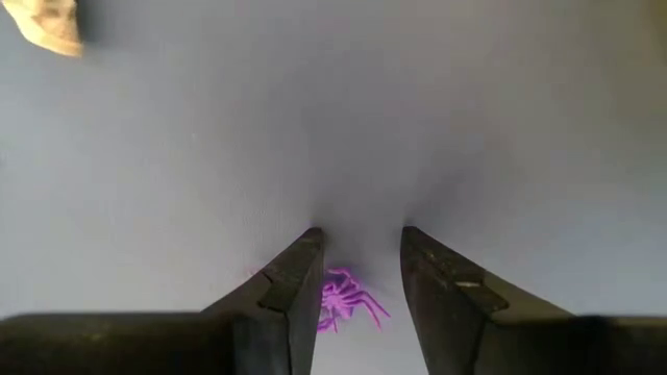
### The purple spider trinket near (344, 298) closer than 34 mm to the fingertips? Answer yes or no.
yes

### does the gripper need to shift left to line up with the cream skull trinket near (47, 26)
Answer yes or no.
yes

